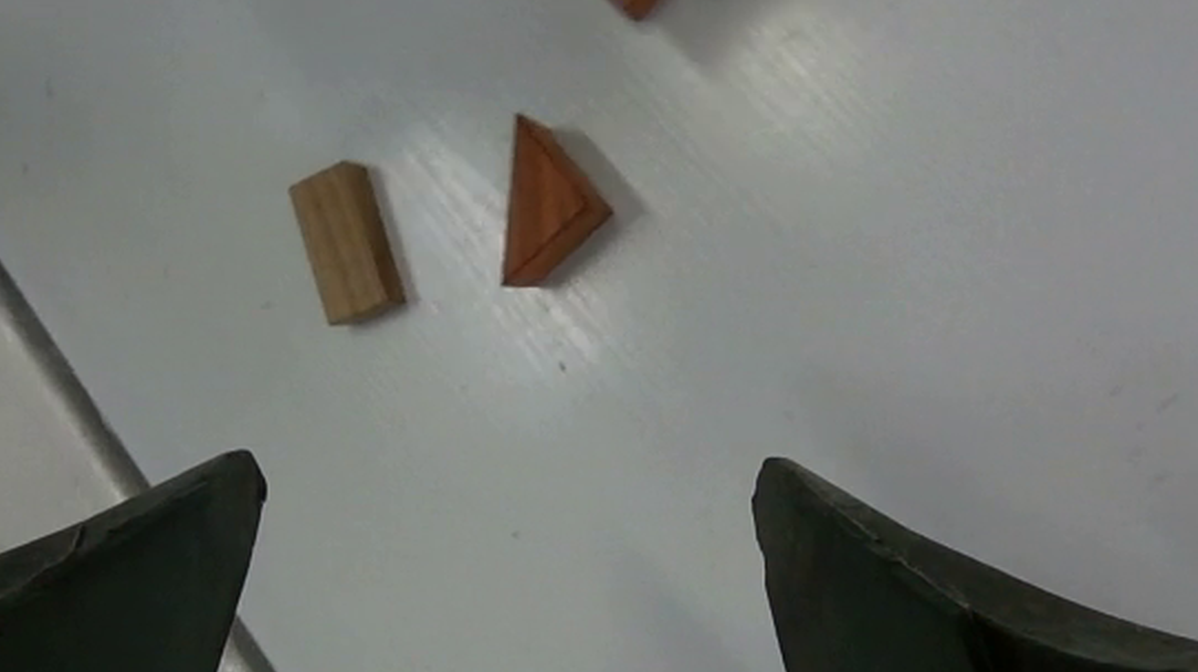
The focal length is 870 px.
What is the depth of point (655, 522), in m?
0.316
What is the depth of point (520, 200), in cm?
29.6
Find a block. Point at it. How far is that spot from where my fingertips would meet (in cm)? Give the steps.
Where the fingertips would meet: pixel (503, 474), depth ≈ 14.9 cm
Block: pixel (337, 211), depth ≈ 34.2 cm
Forward = object depth - fingertip depth = 34.2 - 14.9 = 19.3 cm
Right of the fingertips ≈ -7.2 cm
Down from the fingertips ≈ -8.0 cm
Straight-line distance = sqrt(forward^2 + right^2 + down^2) = sqrt(19.3^2 + (-7.2)^2 + (-8.0)^2) = 22.1 cm
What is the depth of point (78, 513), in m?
0.422
